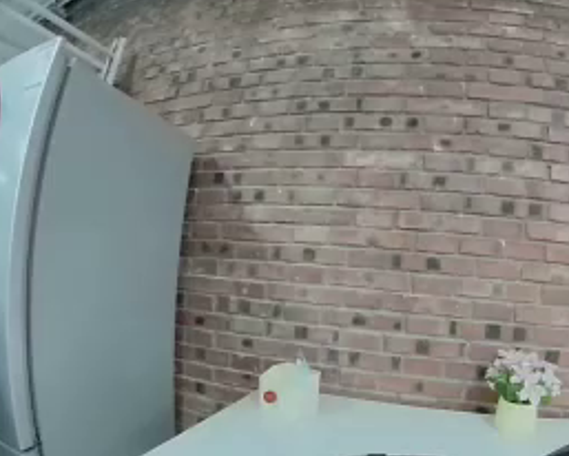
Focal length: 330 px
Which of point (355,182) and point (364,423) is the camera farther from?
point (355,182)
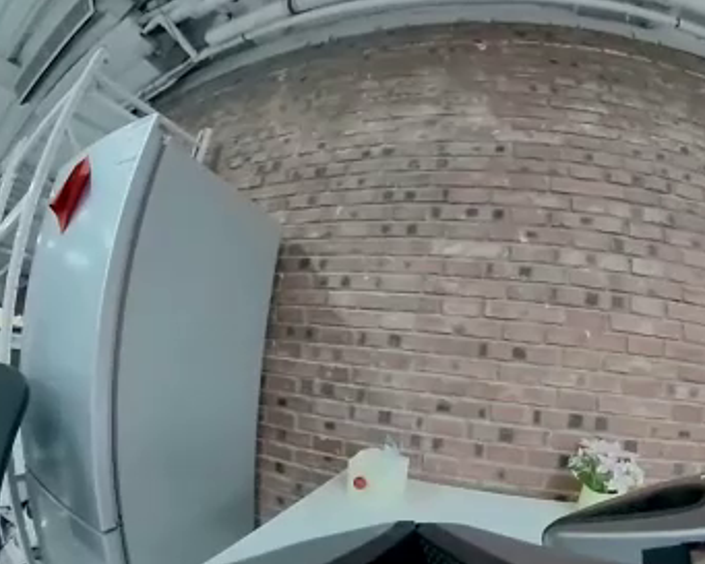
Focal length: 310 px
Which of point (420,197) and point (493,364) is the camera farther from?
point (420,197)
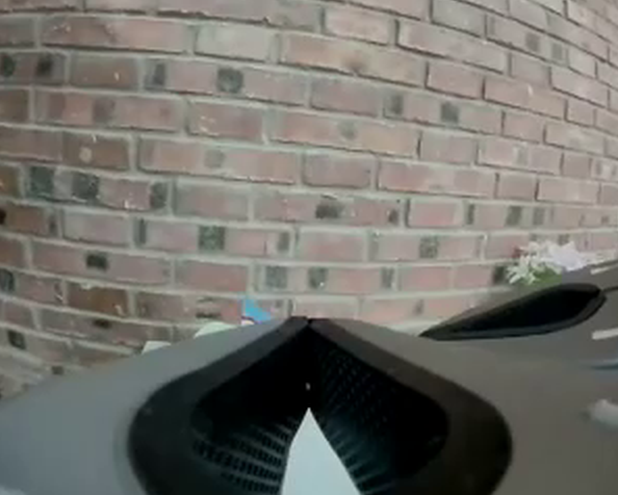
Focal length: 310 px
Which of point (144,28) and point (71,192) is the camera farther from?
point (71,192)
